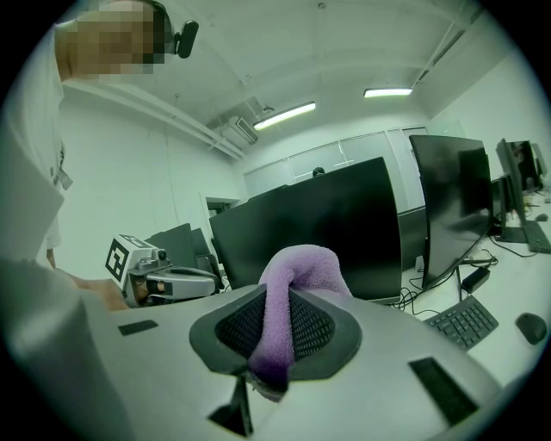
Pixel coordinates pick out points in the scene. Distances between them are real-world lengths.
1. Measure how far the spot at (196, 208) and the spot at (231, 163) are from each other.
About 188 cm apart.
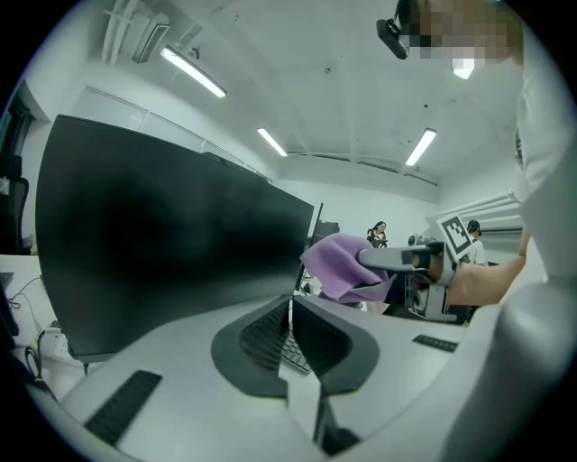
2. Measure how far the spot at (343, 154) and the spot at (389, 227) are from each other.
About 253 cm apart.
